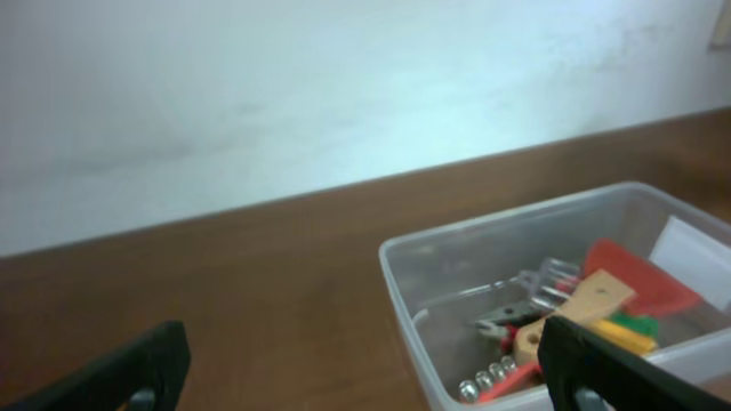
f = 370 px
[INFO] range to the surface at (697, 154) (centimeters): 64
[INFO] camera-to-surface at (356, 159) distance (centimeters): 67
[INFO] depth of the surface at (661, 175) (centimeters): 60
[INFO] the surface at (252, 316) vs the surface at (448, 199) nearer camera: surface at (252, 316)
